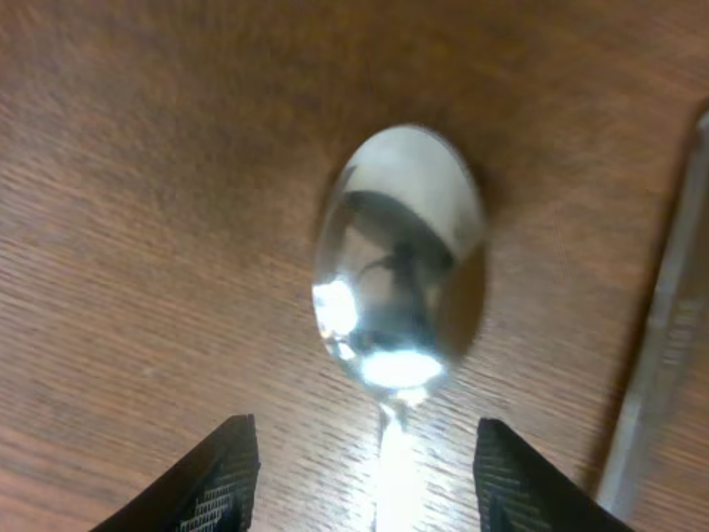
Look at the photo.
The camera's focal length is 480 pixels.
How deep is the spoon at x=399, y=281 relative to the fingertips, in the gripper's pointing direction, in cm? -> ~2.5 centimetres
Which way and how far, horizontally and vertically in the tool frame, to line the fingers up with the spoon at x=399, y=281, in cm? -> 0.9 centimetres to the right, 2.2 centimetres up
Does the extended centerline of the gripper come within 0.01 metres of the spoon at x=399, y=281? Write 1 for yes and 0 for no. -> 0
